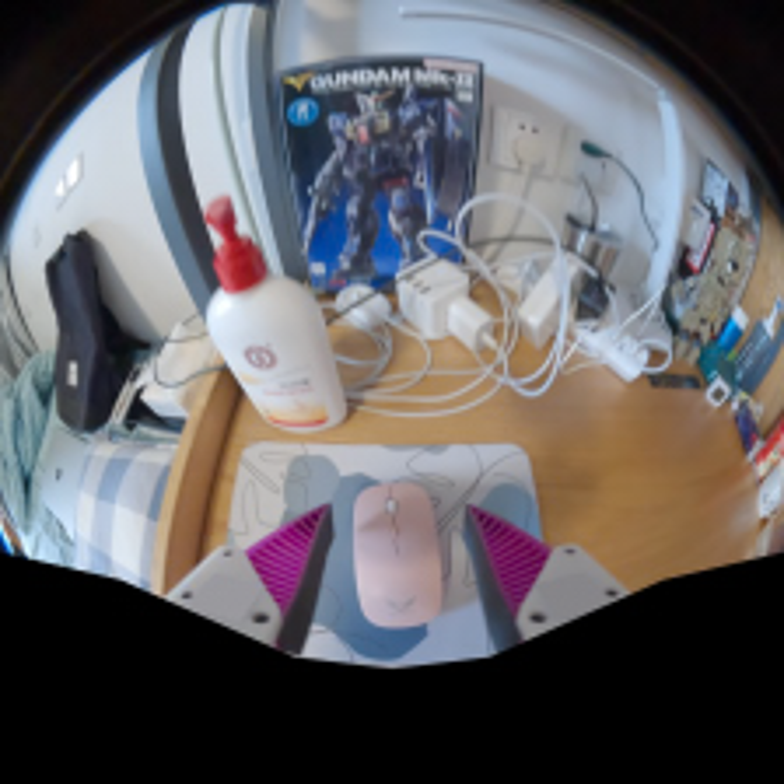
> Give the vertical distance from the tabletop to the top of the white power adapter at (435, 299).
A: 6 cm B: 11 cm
A: 6 cm
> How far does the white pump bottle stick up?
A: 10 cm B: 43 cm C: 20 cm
C: 20 cm
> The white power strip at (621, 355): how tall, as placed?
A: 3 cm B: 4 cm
B: 4 cm
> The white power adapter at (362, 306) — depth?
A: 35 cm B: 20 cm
A: 35 cm
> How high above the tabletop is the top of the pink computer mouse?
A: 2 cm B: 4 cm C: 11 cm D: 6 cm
B: 4 cm
